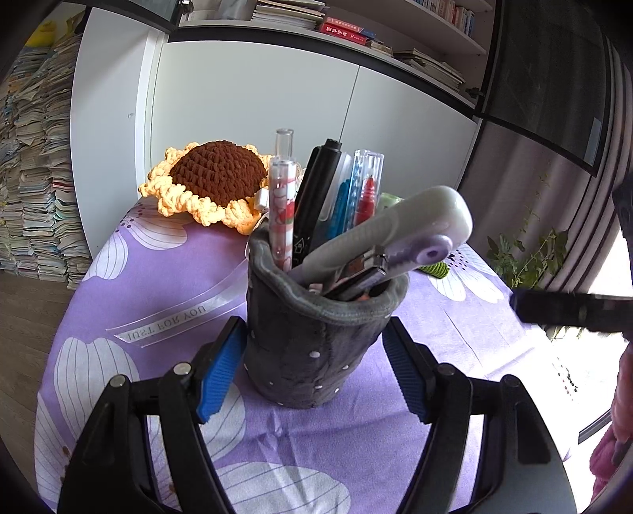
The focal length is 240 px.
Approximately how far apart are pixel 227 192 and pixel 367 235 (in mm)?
218

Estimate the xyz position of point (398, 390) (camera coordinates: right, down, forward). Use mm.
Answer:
(60, 99, 155)

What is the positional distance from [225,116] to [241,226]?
1.407ft

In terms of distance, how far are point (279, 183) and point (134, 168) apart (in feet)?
1.982

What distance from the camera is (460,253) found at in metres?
0.381

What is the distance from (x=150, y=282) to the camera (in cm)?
18.1

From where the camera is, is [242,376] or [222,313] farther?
[222,313]

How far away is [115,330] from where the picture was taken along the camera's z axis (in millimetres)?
130

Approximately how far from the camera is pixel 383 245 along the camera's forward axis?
0.267 feet

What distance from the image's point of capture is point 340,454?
0.360ft

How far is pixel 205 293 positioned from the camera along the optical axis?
19.0cm

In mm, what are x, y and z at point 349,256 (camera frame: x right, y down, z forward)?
(12, -1, 89)

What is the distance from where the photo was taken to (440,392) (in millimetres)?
64

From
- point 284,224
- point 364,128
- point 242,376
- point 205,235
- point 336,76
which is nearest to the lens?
point 284,224

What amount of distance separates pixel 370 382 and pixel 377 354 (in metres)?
0.028

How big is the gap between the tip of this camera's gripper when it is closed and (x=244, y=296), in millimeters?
93

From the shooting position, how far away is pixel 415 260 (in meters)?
0.081

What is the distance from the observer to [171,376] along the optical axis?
0.215 feet

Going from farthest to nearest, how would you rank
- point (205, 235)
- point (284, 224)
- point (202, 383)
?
point (205, 235) → point (284, 224) → point (202, 383)

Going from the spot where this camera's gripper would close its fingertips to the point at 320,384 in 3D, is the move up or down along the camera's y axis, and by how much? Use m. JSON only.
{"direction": "down", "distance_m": 0.030}

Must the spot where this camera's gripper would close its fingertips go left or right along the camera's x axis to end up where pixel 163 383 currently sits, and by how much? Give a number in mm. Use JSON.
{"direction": "left", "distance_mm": 52}

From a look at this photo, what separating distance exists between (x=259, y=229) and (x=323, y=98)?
0.591 meters

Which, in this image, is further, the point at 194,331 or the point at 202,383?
the point at 194,331

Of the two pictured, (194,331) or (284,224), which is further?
(194,331)

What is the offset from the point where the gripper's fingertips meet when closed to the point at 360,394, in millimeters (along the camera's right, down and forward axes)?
(30, 59, 18)

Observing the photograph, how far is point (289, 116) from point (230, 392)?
61.4 centimetres

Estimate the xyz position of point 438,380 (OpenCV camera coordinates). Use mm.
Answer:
(41, 41, 68)
